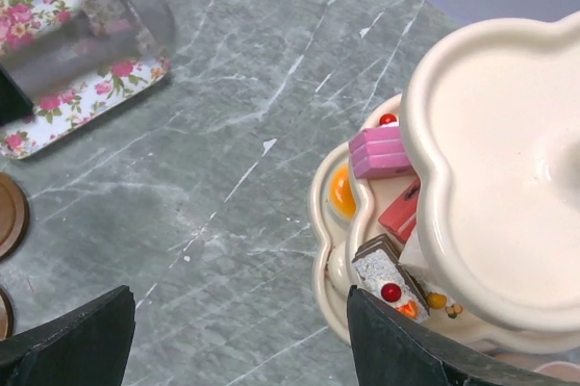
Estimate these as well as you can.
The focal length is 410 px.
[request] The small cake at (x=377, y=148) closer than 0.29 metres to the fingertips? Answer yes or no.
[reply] yes
